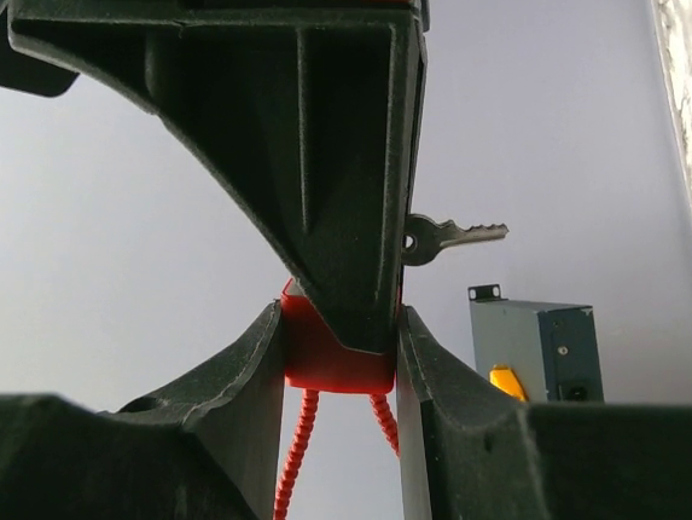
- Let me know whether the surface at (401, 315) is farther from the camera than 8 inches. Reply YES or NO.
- NO.
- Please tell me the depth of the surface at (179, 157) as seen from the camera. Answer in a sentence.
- In camera coordinates, the surface at (179, 157) has a depth of 27.6 inches.
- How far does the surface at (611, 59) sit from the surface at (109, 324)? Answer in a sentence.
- The surface at (611, 59) lies at a distance from the surface at (109, 324) of about 32.6 inches.
